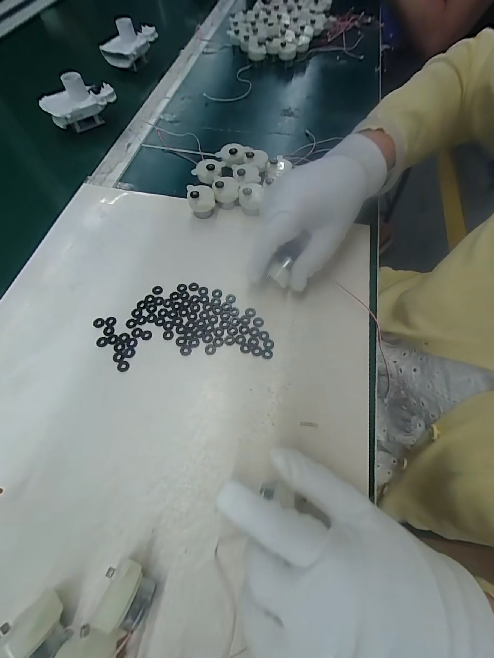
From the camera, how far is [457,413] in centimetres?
20.0

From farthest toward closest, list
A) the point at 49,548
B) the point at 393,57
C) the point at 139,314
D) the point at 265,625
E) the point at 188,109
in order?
the point at 393,57 → the point at 188,109 → the point at 139,314 → the point at 49,548 → the point at 265,625

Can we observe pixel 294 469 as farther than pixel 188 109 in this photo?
No

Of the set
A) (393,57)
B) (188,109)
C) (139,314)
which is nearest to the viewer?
(139,314)

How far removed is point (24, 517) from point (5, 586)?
40mm

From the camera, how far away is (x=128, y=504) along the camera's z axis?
7.96 inches

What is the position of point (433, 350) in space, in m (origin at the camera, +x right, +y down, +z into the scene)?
(0.163, 0.019, 0.228)

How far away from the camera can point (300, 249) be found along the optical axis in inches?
10.02

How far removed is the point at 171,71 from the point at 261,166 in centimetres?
33.9

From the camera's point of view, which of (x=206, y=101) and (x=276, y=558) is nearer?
(x=276, y=558)

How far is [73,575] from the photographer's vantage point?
0.601 ft

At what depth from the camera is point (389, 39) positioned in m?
0.610

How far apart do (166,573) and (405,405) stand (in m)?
0.255

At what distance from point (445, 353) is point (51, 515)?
13.20 inches

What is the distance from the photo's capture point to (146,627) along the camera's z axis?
17.3cm

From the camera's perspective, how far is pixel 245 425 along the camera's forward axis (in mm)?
225

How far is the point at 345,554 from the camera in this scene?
14.4 centimetres

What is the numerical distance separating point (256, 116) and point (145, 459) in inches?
19.71

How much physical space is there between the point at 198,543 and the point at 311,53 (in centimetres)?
78.7

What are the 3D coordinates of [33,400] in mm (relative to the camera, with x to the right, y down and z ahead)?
(-189, 63, 230)

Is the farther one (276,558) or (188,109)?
(188,109)

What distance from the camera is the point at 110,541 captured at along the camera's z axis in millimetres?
192

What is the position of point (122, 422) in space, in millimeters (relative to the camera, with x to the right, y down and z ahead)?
(-108, 81, 225)
